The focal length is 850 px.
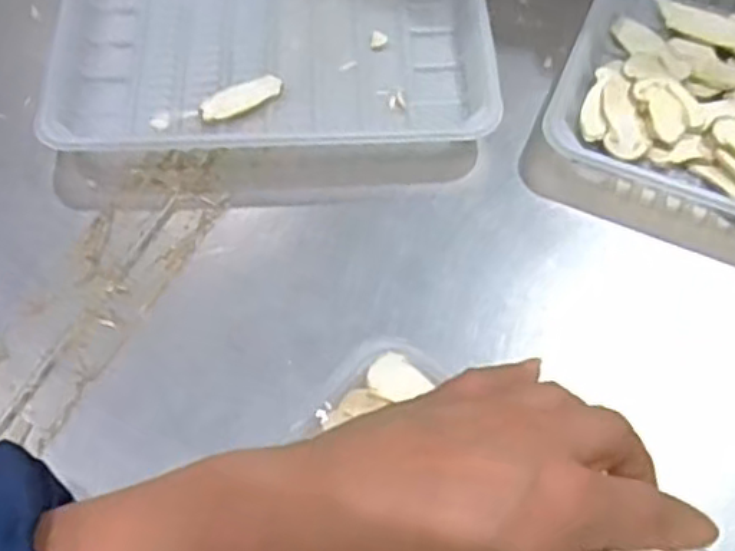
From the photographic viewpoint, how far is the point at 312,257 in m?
0.412

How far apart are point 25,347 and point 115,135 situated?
0.122 m

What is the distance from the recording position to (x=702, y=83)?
458 mm

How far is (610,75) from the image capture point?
0.458m

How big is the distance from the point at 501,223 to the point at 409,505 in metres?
0.214

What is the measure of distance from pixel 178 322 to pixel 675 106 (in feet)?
0.890

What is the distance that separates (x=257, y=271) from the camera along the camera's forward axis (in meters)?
0.408

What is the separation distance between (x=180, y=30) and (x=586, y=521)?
0.346 m

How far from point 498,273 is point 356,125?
111 mm

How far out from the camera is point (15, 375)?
1.253ft

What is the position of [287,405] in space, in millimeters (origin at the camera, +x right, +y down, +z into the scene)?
(-35, 57, 374)

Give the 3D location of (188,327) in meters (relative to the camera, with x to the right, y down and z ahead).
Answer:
(-0.084, 0.024, 0.395)

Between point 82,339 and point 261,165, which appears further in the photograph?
point 261,165

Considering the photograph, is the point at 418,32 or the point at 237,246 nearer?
the point at 237,246

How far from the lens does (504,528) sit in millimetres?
246

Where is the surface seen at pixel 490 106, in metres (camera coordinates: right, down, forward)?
(0.061, -0.085, 0.433)

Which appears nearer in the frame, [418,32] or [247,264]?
[247,264]

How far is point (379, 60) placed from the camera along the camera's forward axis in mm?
472

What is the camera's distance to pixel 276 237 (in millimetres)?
418

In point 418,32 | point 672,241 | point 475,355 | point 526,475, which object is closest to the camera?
point 526,475

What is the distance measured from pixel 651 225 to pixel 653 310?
50mm

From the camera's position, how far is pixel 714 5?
0.496m

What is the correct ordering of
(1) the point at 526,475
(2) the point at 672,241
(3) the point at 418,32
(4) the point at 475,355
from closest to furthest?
1. (1) the point at 526,475
2. (4) the point at 475,355
3. (2) the point at 672,241
4. (3) the point at 418,32
